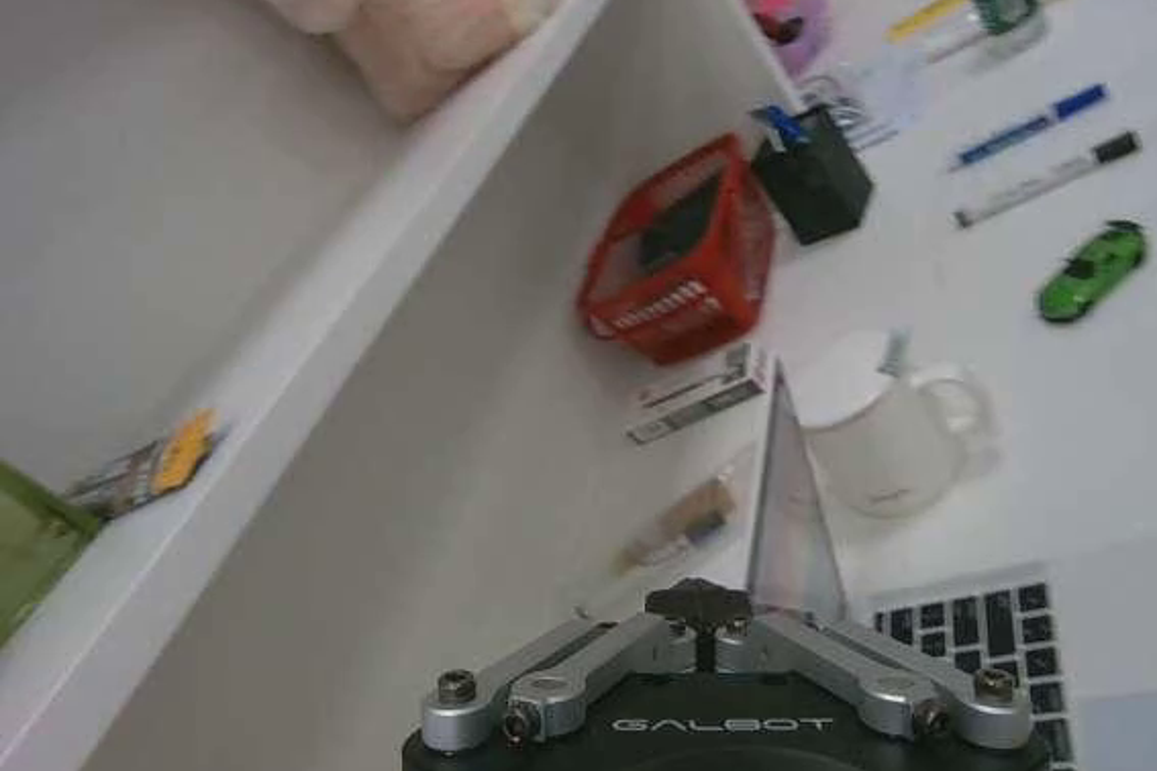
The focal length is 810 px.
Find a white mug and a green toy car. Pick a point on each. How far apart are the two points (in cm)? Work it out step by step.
White mug: pixel (890, 439), depth ≈ 48.9 cm
Green toy car: pixel (1098, 266), depth ≈ 53.8 cm
Offset across the image ≈ 19.4 cm
Depth offset = 53.8 - 48.9 = 4.9 cm
Total distance = sqrt(offset across the image^2 + depth offset^2) = sqrt(19.4^2 + 4.9^2) = 20.0 cm
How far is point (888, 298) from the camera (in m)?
0.701
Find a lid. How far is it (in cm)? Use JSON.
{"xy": [841, 382], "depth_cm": 50.5}
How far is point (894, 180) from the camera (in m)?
0.828
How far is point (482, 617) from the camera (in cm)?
62.9
